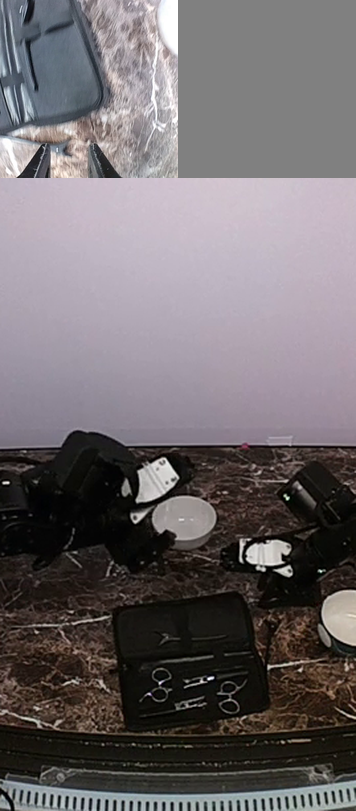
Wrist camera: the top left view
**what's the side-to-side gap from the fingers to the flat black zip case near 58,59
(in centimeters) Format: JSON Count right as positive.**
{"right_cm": -1.4}

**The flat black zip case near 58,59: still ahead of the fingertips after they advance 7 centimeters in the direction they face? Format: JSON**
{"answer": true}

